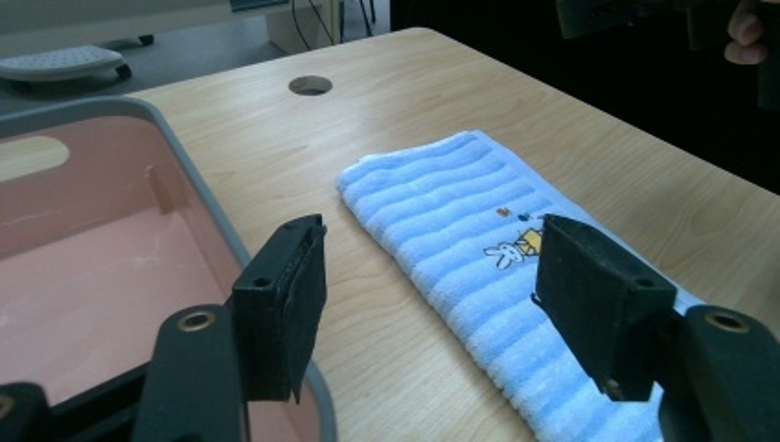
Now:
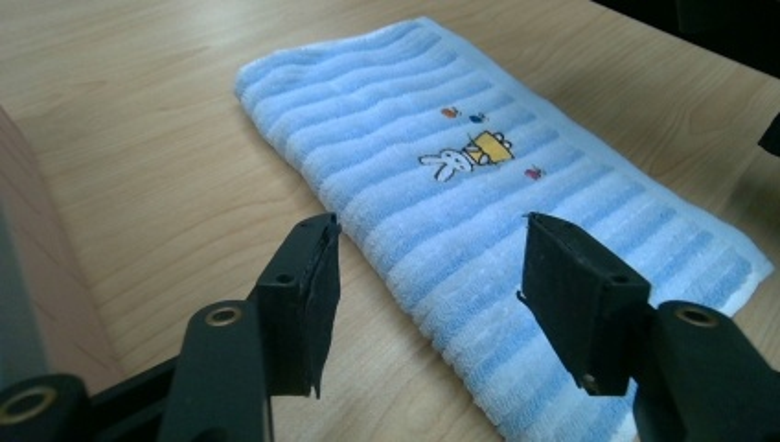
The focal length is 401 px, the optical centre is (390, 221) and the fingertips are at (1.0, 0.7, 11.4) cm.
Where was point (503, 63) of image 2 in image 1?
[538, 168]
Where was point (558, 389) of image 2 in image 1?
[598, 429]
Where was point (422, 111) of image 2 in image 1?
[482, 210]
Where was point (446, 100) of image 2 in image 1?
[499, 201]
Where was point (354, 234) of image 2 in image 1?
[439, 307]
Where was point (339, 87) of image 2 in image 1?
[417, 188]
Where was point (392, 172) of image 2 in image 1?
[466, 260]
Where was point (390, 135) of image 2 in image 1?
[461, 230]
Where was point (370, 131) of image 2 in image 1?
[445, 226]
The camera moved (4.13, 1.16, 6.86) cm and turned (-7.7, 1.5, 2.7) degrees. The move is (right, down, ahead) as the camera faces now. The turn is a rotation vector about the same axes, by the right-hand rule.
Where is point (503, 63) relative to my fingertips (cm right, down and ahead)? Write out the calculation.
Match in image 1: (538, 168)
Lens distortion: small
Without the rotation = (538, 168) rotated by (7.7, -1.5, -2.7) degrees = (526, 106)
Disparity in y = 106 - 63 = 43 px
Pixels from centre = 106 - 221 = -115 px
Depth = (focal length × move down - pixels from centre × move ahead) / disparity = (401 × 1.16 - (-115) × 6.86) / 43 = (465.16 - (-788.9)) / 43 = 1254.06 / 43 = 29.2 cm
Right of the camera = (x - centre x) × depth / focal length = (503 - 390) × 29.2 / 401 = 8.2 cm
Down from the camera = (y - centre y) × depth / focal length = (63 - 221) × 29.2 / 401 = -11.5 cm
From the fingertips = (right, down, depth) - fingertips = (8.2, -11.5, 29.2) - (1.0, 0.7, 11.4) = (7.2, -12.2, 17.8) cm
Between the fingers? no
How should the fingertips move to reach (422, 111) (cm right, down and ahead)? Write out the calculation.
Match in image 1: (482, 210)
Lens distortion: small
Without the rotation = (482, 210) rotated by (7.7, -1.5, -2.7) degrees = (470, 152)
Disparity in x = 470 - 422 = 48 px
Pixels from centre = 470 - 390 = 80 px
Depth = (focal length × move right - pixels from centre × move ahead) / disparity = (401 × 4.13 - 80 × 6.86) / 48 = (1656.13 - 548.8) / 48 = 1107.33 / 48 = 23.1 cm
Right of the camera = (x - centre x) × depth / focal length = (422 - 390) × 23.1 / 401 = 1.8 cm
Down from the camera = (y - centre y) × depth / focal length = (111 - 221) × 23.1 / 401 = -6.3 cm
From the fingertips = (right, down, depth) - fingertips = (1.8, -6.3, 23.1) - (1.0, 0.7, 11.4) = (0.8, -7.0, 11.7) cm
Between the fingers? no
